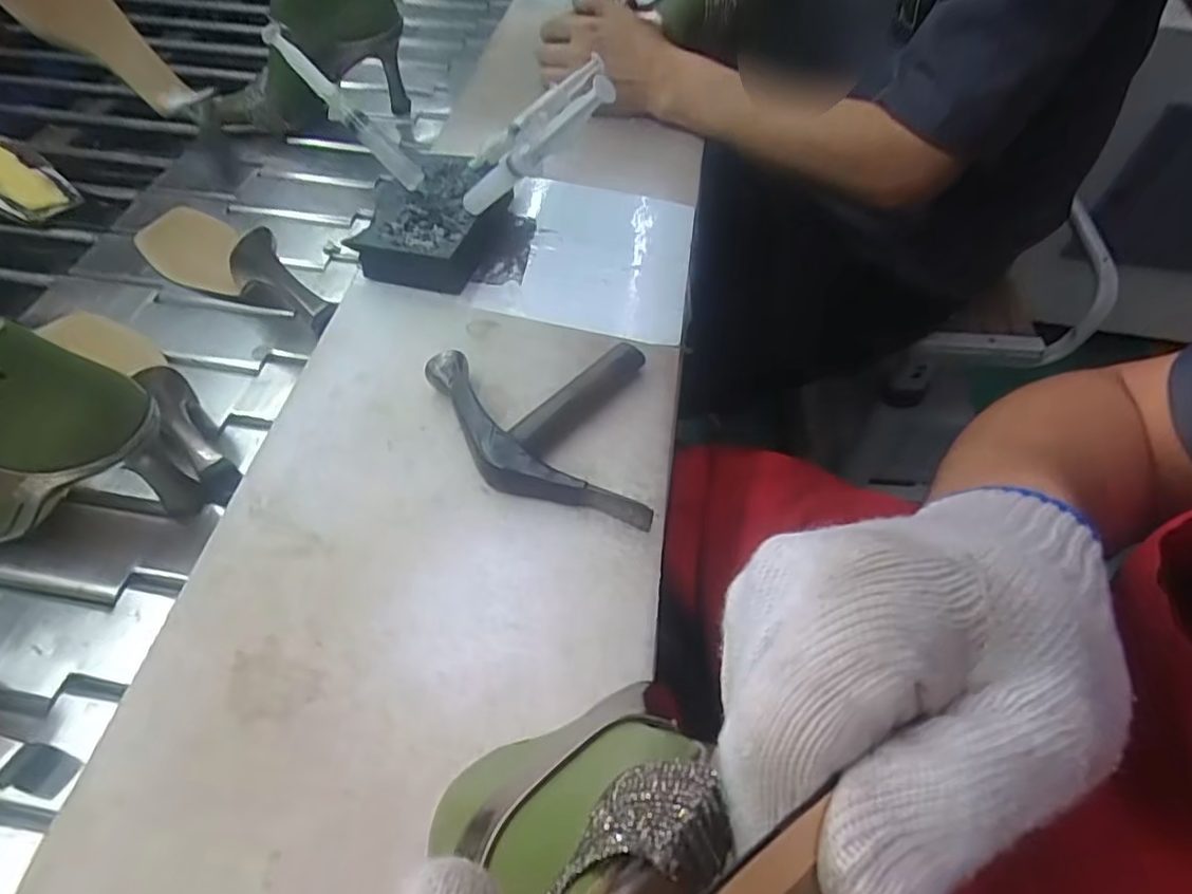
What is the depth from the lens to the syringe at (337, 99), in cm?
49.9
